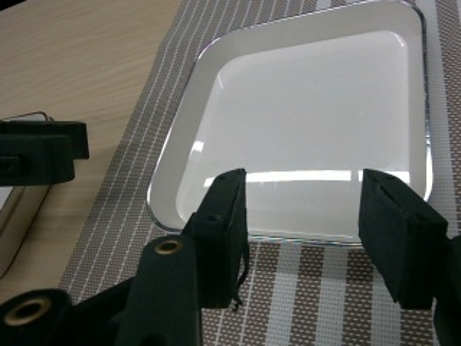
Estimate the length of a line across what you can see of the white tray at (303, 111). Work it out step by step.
Real size ≈ 15.2 cm
Edges: (169, 133), (425, 118)
Size in the image = √((425 - 169)² + (133 - 118)²) = 256 px
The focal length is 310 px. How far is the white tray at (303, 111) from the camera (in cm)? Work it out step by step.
Depth = focal length × real size / size in the image = 310 × 15.2 / 256 = 18.4 cm
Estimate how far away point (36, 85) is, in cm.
36.3
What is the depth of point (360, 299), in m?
0.13
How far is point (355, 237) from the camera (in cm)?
14.6
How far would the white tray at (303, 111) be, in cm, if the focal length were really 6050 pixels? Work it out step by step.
Depth = focal length × real size / size in the image = 6050 × 15.2 / 256 = 359.2 cm
